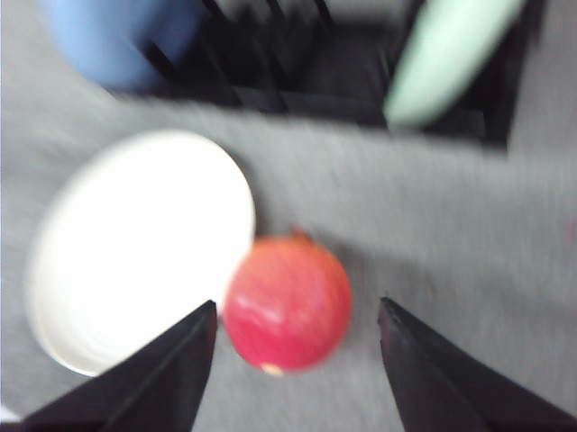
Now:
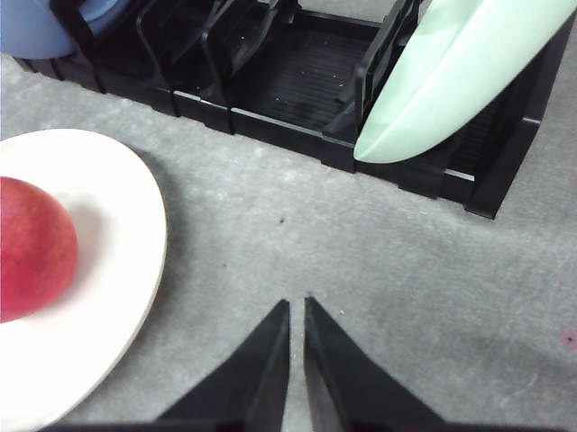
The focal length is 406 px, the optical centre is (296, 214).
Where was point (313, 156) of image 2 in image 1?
[351, 122]
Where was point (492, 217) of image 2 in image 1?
[504, 152]
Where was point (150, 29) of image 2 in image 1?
[214, 47]
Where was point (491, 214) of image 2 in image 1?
[503, 150]
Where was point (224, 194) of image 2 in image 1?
[287, 167]
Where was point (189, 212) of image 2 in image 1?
[264, 185]
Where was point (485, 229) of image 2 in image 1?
[500, 163]
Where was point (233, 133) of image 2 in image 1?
[286, 117]
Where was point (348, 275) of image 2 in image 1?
[393, 215]
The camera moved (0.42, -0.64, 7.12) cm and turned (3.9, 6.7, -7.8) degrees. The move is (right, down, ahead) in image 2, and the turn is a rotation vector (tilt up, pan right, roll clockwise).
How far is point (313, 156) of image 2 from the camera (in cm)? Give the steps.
Match in image 1: (351, 122)
Lens distortion: small
Corrected for the turn = (351, 122) rotated by (-3.9, -6.7, 7.8) degrees = (313, 156)
Shift in x = 313 - 313 = 0 px, too small to triangulate
Depth ≈ 26.3 cm
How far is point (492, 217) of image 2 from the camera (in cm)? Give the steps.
Match in image 1: (504, 152)
Lens distortion: small
Corrected for the turn = (504, 152) rotated by (-3.9, -6.7, 7.8) degrees = (451, 206)
Shift in x = 451 - 492 = -41 px
Pixels from centre = 451 - 296 = 155 px
Depth = (focal length · move right - pixels from centre · move ahead) / shift = (406 · 0.42 - 155 · 7.12) / (-41) = (170.52 - 1103.6) / (-41) = -933.08 / (-41) = 22.8 cm
